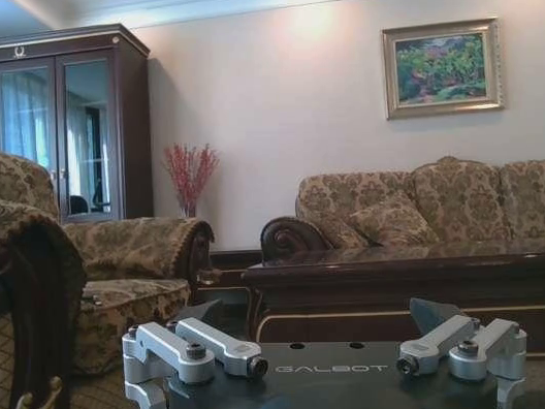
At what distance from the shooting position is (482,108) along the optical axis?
2.734 metres

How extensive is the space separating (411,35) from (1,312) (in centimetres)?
292.6

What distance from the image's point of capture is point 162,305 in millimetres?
1190

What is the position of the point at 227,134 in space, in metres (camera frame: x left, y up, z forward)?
(0.332, 0.519, 3.082)

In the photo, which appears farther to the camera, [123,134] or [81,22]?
[81,22]

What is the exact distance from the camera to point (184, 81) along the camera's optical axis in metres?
3.183

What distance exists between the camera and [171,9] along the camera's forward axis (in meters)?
3.249

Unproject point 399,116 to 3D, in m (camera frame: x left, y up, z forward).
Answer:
(-0.904, 0.625, 2.847)

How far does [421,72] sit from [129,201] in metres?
2.225

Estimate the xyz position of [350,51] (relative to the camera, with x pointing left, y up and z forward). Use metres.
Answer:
(-0.569, 1.116, 2.953)

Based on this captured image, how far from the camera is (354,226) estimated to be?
233.4 cm

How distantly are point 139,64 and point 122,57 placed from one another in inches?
9.12

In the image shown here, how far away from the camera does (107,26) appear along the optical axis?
110.90 inches

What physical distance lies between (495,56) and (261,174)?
183.5 cm

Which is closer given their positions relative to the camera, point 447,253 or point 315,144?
point 447,253

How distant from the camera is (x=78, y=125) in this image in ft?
9.494

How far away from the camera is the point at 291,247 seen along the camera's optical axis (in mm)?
2004

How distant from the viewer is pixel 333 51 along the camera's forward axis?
297.6cm

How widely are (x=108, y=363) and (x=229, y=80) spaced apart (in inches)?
99.02

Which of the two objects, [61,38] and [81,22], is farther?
[81,22]

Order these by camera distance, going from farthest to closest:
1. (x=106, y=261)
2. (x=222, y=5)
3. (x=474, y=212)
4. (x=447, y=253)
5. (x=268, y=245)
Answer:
1. (x=222, y=5)
2. (x=474, y=212)
3. (x=268, y=245)
4. (x=106, y=261)
5. (x=447, y=253)

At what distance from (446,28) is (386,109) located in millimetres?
705

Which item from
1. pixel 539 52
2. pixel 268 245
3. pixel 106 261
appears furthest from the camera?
pixel 539 52
